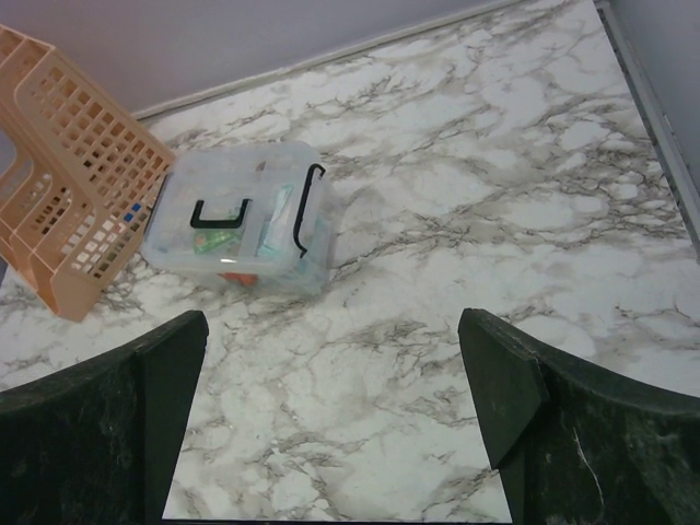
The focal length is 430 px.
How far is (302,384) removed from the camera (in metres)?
0.538

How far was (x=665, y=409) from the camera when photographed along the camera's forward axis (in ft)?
0.201

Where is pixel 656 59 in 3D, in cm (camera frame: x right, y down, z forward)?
(39.0, -26.2, 54.4)

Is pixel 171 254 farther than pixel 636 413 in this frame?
Yes

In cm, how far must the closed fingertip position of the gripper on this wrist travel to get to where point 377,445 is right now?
38.1

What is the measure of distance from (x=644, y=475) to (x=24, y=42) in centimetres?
76.8

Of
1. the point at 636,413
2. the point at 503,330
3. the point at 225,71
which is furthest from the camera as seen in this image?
the point at 225,71

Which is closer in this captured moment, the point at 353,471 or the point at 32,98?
the point at 353,471

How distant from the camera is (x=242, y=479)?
0.515m

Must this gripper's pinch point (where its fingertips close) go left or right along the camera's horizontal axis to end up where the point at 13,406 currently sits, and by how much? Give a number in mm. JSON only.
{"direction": "left", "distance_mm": 50}

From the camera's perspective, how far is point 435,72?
672 mm

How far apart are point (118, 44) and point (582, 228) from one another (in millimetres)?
817

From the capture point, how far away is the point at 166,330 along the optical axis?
12.0 cm

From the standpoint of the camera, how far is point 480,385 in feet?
0.423

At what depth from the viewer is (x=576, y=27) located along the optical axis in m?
0.619

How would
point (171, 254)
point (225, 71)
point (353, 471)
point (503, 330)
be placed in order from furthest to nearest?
1. point (225, 71)
2. point (171, 254)
3. point (353, 471)
4. point (503, 330)

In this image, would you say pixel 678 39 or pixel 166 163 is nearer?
pixel 678 39

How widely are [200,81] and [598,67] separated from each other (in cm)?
69.2

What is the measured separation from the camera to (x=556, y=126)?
0.566 m

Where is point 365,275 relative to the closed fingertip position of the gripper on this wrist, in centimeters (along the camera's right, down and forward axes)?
(2.5, -0.4, 42.1)

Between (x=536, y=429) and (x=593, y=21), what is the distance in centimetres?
71.8

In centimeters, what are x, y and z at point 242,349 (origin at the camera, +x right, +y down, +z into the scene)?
(-15.0, 11.6, 58.7)

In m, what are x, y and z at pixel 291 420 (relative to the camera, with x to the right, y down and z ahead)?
(-0.074, 0.190, 0.525)

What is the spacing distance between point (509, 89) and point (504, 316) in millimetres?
339

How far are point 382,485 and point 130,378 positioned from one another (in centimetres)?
43.1

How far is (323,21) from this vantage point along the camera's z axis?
2.404 ft

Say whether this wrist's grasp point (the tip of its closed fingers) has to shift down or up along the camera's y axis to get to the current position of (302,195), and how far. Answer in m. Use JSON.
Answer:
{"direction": "up", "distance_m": 0.097}
